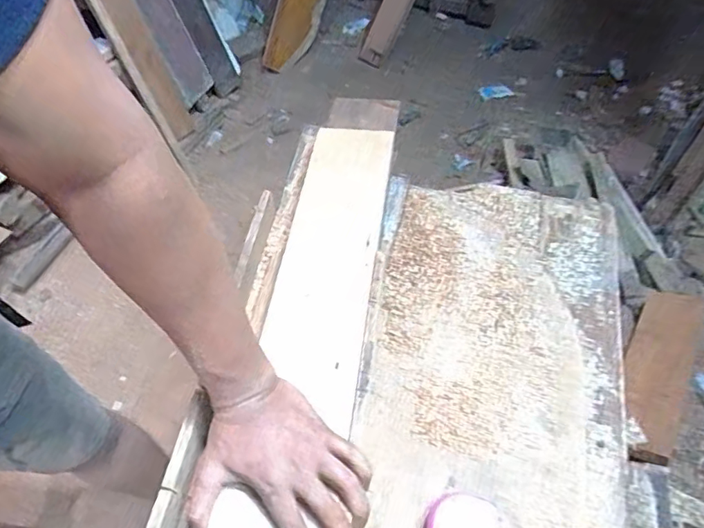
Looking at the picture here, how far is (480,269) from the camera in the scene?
29.21 inches

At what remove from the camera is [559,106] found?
2.170 metres

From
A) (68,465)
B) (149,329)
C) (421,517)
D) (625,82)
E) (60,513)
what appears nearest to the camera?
(421,517)

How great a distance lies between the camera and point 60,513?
1089 mm

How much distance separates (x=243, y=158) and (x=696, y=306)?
143.7cm

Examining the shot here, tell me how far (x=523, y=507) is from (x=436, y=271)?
309 mm

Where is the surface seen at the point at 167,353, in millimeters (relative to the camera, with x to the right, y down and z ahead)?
(-483, 233, 1333)

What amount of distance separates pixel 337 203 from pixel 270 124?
1290mm

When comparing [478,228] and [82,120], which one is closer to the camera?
[82,120]

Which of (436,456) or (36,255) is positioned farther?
(36,255)

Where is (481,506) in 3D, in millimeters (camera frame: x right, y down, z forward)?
(123, 232, 515)

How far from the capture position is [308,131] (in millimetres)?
811

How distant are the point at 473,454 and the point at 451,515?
82 mm

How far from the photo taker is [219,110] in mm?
1916

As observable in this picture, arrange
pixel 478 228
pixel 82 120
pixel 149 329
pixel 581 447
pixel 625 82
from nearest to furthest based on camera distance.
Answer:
pixel 82 120
pixel 581 447
pixel 478 228
pixel 149 329
pixel 625 82

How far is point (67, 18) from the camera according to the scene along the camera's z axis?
10.11 inches

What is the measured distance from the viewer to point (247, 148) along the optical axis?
74.76 inches

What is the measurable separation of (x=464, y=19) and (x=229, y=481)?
8.425 feet

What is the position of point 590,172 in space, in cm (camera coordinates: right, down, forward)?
(66.0, -25.4, 151.8)

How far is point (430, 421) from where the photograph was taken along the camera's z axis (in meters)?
0.596

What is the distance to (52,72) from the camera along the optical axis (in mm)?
244

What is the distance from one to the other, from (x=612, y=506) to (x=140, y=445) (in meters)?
0.705

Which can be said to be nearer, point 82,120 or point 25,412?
point 82,120
